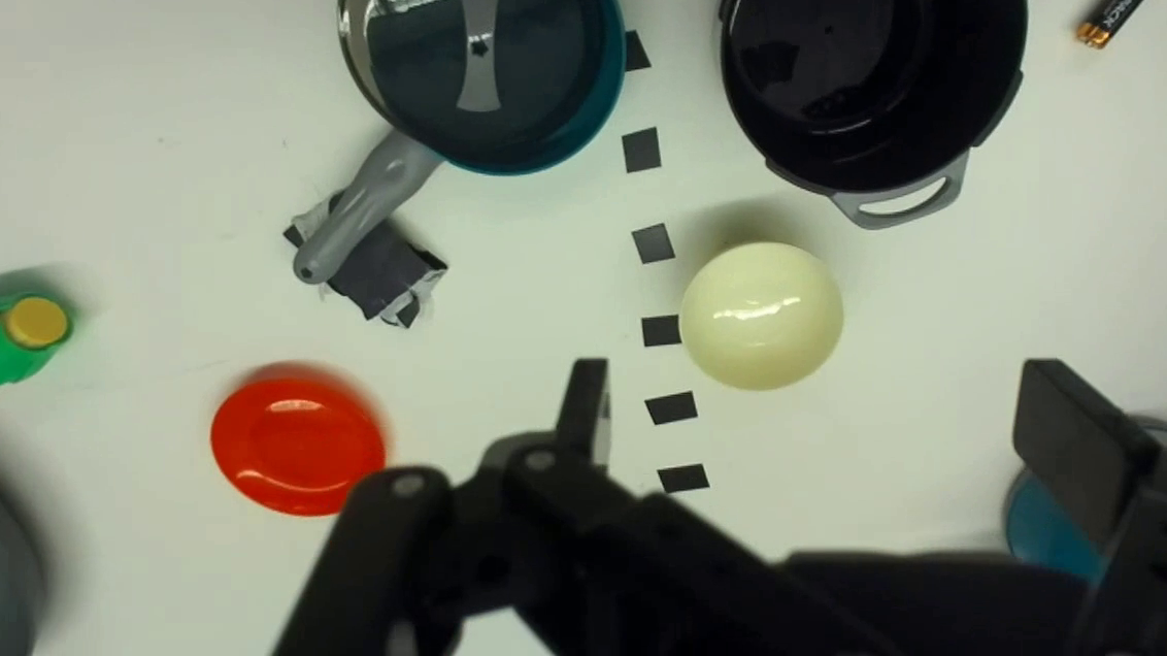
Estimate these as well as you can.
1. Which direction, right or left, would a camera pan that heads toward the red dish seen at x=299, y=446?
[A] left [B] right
[A] left
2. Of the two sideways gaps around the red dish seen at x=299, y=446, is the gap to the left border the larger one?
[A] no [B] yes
[A] no
